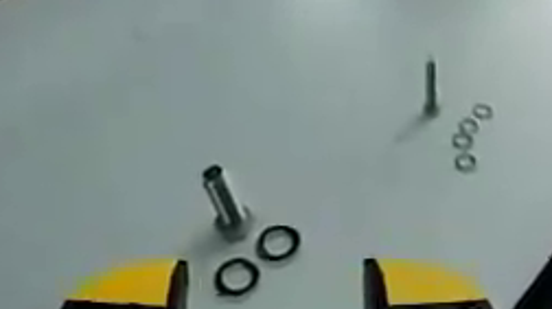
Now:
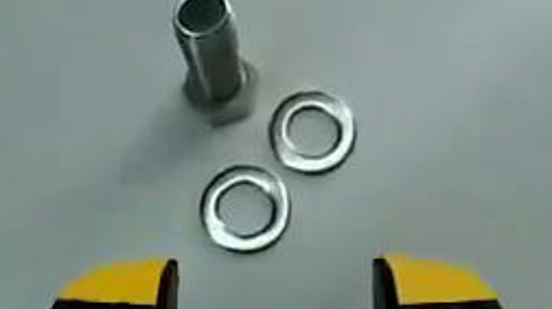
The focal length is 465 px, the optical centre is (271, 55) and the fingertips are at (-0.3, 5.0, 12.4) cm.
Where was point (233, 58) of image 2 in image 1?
[232, 201]
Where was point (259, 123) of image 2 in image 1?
[251, 239]
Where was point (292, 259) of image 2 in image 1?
[260, 305]
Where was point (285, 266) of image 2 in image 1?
[255, 308]
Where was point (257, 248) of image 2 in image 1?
[243, 299]
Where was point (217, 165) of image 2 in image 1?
[223, 258]
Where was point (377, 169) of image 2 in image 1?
[314, 262]
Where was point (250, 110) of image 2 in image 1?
[247, 234]
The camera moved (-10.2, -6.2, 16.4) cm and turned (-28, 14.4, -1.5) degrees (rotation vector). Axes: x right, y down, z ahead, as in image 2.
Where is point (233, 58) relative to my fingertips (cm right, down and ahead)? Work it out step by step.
Match in image 1: (232, 201)
Lens distortion: small
Corrected for the turn = (232, 201) rotated by (28, -14.4, 1.5) degrees = (109, -34)
Parallax in x = 109 - 233 = -124 px
Pixels from centre = 109 - 271 = -162 px
Depth = (focal length · move right - pixels from centre · move ahead) / parallax = (465 · (-10.2) - (-162) · 16.4) / (-124) = (-4743 - (-2656.8)) / (-124) = -2086.2 / (-124) = 16.8 cm
Right of the camera = (x - centre x) · depth / focal length = (233 - 271) · 16.8 / 465 = -1.4 cm
Down from the camera = (y - centre y) · depth / focal length = (58 - 55) · 16.8 / 465 = 0.1 cm
Offset = (right, down, depth) - fingertips = (-1.4, 0.1, 16.8) - (-0.3, 5.0, 12.4) = (-1.1, -4.9, 4.4) cm
Is that point where the fingertips would close? no
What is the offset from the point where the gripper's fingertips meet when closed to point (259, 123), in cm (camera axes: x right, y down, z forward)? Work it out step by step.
Match in image 1: (251, 239)
Lens distortion: small
Corrected for the turn = (251, 239) rotated by (28, -14.4, 1.5) degrees = (131, 2)
Parallax in x = 131 - 259 = -128 px
Pixels from centre = 131 - 271 = -140 px
Depth = (focal length · move right - pixels from centre · move ahead) / parallax = (465 · (-10.2) - (-140) · 16.4) / (-128) = (-4743 - (-2296)) / (-128) = -2447 / (-128) = 19.1 cm
Right of the camera = (x - centre x) · depth / focal length = (259 - 271) · 19.1 / 465 = -0.5 cm
Down from the camera = (y - centre y) · depth / focal length = (123 - 55) · 19.1 / 465 = 2.8 cm
Offset = (right, down, depth) - fingertips = (-0.5, 2.8, 19.1) - (-0.3, 5.0, 12.4) = (-0.2, -2.2, 6.7) cm
Is that point where the fingertips would close? no
